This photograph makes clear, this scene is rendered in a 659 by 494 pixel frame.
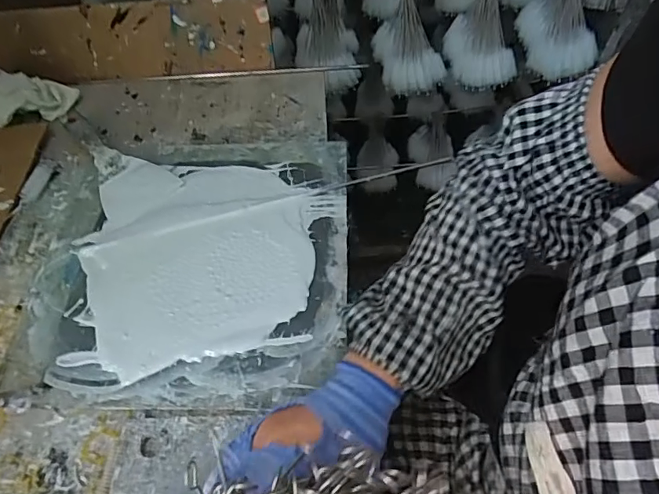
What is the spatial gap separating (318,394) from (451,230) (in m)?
0.166

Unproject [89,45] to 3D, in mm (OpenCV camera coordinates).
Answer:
(-337, -282, 681)

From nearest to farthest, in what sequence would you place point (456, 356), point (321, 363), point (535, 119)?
point (535, 119) < point (456, 356) < point (321, 363)

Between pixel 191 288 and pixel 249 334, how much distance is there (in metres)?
0.085

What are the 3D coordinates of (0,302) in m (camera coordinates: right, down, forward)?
(-0.352, 0.059, 0.517)

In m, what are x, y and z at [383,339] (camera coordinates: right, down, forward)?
(0.040, 0.069, 0.371)

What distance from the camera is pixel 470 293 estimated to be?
1.306ft

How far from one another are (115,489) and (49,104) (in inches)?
20.15

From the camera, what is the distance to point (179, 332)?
1.593 ft

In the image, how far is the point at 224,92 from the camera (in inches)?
27.92

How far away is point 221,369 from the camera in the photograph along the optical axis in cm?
46.6

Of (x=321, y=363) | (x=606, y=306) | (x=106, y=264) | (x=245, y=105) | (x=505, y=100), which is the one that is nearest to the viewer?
(x=606, y=306)

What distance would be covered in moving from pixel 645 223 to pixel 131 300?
1.480 feet

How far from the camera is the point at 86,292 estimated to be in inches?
20.28

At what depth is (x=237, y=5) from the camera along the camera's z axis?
2.177ft

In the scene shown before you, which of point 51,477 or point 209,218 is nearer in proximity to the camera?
point 51,477

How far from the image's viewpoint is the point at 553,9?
900 millimetres

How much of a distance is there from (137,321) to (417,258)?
0.287 metres

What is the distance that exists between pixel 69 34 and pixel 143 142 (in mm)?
188

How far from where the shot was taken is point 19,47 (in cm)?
68.2

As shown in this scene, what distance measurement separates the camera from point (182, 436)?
1.416 ft

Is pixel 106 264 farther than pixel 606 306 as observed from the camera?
Yes

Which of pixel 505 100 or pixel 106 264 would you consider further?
pixel 505 100
